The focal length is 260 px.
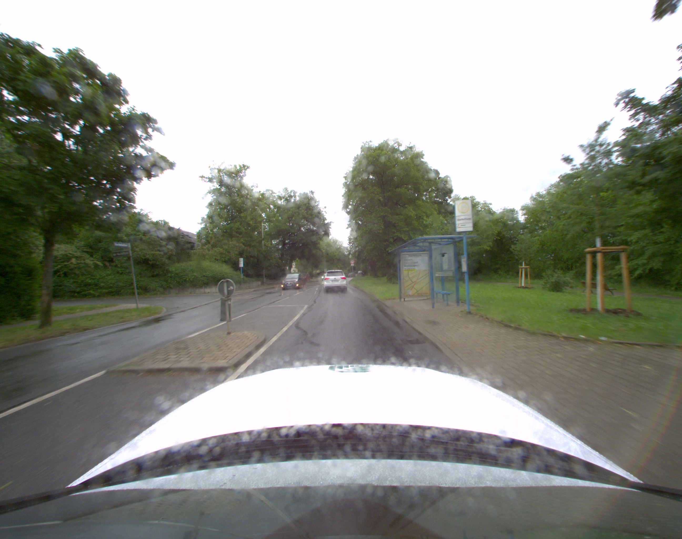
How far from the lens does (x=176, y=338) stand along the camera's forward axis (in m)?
6.02

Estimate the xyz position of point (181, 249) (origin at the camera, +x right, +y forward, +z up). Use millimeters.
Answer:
(-15298, 23759, 1663)

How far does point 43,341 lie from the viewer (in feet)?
20.4

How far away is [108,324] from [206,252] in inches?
761

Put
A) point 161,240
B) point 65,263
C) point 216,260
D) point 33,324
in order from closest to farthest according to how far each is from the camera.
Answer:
point 33,324, point 65,263, point 161,240, point 216,260

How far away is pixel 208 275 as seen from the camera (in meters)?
22.0

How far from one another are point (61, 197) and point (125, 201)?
6.81ft

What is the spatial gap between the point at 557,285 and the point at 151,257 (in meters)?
29.1

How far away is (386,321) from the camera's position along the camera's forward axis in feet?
23.7

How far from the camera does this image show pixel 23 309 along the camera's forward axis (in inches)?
343

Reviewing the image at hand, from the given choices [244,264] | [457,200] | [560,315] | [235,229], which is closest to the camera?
[560,315]

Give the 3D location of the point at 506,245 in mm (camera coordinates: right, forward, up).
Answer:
(28312, 45059, 3849)

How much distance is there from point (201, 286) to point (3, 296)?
13792 millimetres

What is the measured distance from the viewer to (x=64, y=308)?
11831mm

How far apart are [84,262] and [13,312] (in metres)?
11.5

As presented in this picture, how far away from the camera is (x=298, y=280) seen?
83.3ft

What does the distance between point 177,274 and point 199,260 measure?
11.3 feet

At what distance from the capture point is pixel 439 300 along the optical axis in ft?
33.9

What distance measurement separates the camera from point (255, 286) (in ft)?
102

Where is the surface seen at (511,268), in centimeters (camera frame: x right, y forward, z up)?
(2702, 4155, -9)

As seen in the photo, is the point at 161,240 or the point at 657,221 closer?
the point at 657,221

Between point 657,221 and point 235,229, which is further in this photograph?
point 235,229
